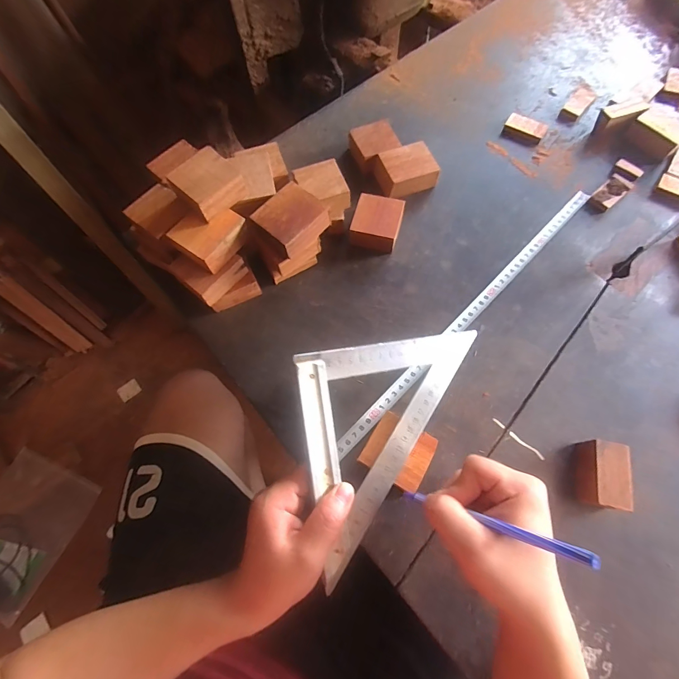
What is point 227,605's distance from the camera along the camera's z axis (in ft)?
0.890

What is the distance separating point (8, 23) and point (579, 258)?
1.298m

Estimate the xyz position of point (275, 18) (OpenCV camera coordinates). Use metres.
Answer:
(-0.113, -0.567, 0.634)

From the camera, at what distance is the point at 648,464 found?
1.145 feet

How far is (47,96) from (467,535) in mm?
1348

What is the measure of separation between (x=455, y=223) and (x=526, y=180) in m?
0.124

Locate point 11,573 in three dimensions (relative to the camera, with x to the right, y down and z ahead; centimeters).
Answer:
(-99.0, 70.7, 108.4)

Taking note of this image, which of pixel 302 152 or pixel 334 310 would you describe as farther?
pixel 302 152

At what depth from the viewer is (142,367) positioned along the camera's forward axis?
1.315 m

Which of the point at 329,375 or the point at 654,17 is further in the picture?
the point at 654,17

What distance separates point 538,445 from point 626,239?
289mm

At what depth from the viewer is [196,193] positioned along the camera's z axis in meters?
0.347

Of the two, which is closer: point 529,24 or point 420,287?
point 420,287

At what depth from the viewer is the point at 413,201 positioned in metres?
0.477

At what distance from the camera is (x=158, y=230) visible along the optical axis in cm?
36.7

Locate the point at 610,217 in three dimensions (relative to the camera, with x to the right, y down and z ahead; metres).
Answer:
(0.343, -0.154, 0.455)

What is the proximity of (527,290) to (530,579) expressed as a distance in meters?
0.305

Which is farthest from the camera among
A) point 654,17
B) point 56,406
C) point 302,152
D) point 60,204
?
point 56,406

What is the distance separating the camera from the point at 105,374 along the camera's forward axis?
4.133ft

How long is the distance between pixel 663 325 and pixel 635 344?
0.145ft

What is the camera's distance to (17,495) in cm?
113.4

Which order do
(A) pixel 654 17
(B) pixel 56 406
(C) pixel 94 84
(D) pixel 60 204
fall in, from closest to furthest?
(A) pixel 654 17
(D) pixel 60 204
(C) pixel 94 84
(B) pixel 56 406

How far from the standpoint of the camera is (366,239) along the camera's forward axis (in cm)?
43.0
